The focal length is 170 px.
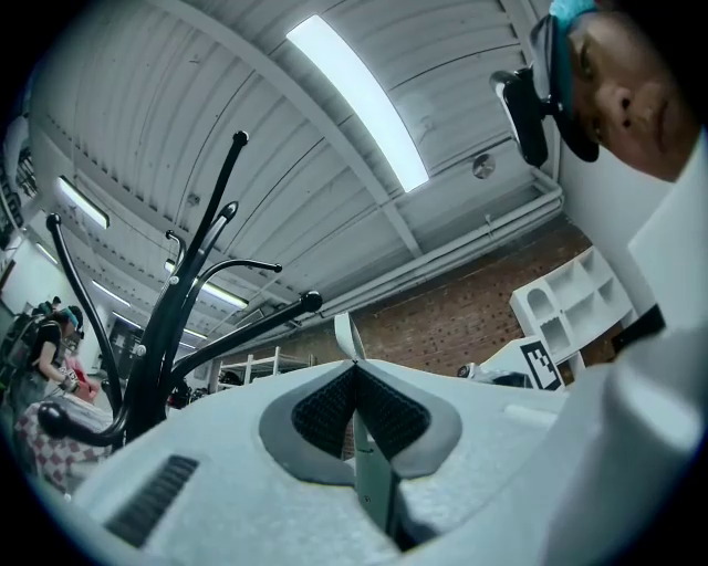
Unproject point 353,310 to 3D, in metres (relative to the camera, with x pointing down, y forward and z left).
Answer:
(0.446, 2.361, -0.003)

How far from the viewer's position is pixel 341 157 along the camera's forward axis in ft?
3.81

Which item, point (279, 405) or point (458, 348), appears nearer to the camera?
point (279, 405)

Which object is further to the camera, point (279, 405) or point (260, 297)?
point (260, 297)

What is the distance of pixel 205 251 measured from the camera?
210 millimetres

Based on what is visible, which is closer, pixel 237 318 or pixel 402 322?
pixel 402 322

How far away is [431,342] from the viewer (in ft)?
5.27

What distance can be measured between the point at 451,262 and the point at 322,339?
2147mm

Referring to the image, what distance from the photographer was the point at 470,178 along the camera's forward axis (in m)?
1.28

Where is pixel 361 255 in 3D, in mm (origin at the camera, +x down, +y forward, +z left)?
(-291, 2076, -100)

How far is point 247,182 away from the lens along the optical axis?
123.0 centimetres

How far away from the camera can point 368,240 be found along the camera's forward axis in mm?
1879

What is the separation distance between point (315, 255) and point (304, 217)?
1.812 feet

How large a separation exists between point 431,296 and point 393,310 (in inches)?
20.02

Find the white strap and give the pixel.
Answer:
(344,332)

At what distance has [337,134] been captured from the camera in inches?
34.45

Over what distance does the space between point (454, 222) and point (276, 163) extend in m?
1.91

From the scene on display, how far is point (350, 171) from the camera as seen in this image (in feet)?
4.14
